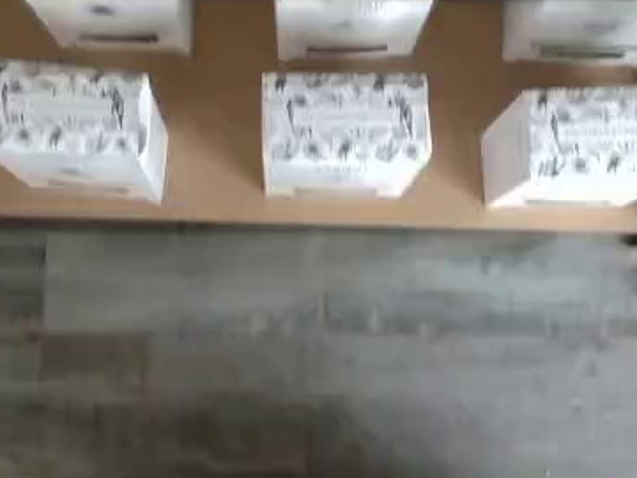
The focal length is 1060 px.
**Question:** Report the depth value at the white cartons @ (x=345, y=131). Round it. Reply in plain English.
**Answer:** Looks like 77 centimeters.

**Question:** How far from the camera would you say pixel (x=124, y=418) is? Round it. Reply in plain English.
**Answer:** Looks like 99 centimeters.

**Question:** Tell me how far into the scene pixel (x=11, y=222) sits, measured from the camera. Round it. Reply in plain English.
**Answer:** Roughly 101 centimeters.

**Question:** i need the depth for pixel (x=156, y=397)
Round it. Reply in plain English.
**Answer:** Approximately 100 centimeters.

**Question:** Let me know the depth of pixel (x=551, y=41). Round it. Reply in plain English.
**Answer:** 91 centimeters from the camera.

